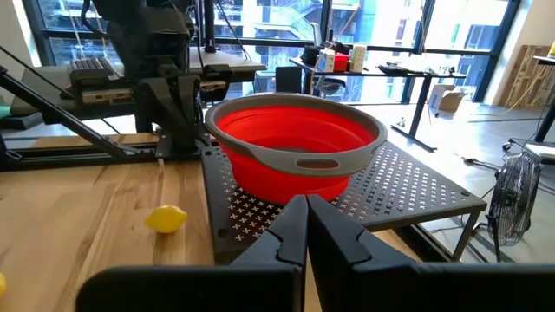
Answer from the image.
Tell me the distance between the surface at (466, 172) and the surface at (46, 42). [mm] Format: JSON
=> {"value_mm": 4554}
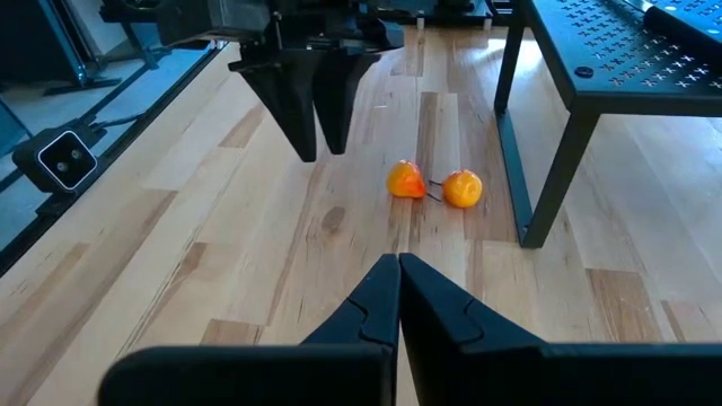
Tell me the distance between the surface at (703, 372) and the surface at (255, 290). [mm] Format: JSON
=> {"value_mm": 264}
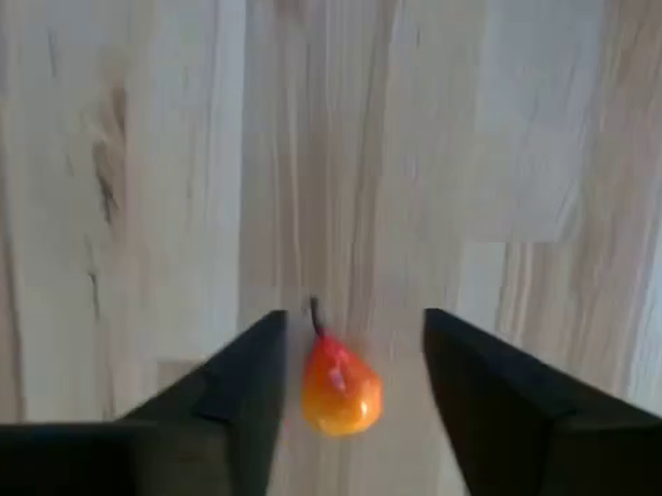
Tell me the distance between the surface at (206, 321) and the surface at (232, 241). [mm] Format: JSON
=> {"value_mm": 34}
